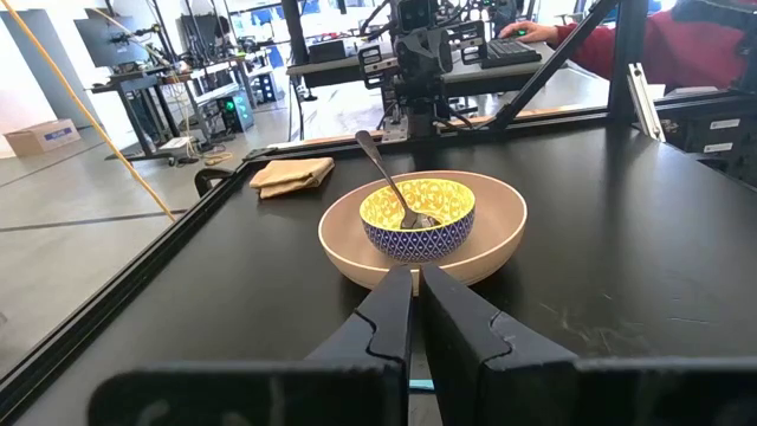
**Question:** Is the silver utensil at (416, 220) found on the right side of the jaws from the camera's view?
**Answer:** Yes.

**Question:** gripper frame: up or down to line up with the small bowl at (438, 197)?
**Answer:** Down.

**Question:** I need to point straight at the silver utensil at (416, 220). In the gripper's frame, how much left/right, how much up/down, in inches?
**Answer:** Right by 1.1 inches, down by 3.7 inches.

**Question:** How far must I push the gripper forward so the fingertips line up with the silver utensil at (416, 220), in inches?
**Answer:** About 11.8 inches.

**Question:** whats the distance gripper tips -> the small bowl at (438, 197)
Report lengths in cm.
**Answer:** About 34.0 centimetres.

